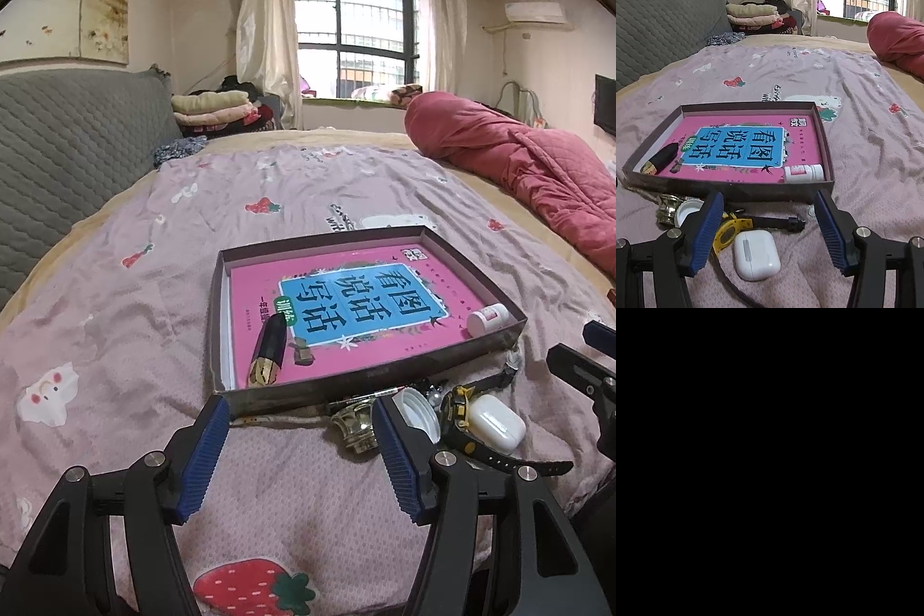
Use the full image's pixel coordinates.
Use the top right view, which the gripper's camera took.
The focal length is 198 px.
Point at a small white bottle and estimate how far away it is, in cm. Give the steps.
Location: (803, 173)
Endpoints: (784, 175), (823, 173)
Size in the image = √((823 − 784)² + (175 − 173)²) = 39 px
Physical size ≈ 4.8 cm
Depth = focal length × physical size ÷ size in the image = 198 × 4.8 ÷ 39 = 24.4 cm
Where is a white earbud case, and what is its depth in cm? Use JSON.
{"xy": [756, 256], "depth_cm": 17.2}
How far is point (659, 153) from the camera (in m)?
0.280
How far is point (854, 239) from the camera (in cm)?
7.1
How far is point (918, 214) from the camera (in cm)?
19.5
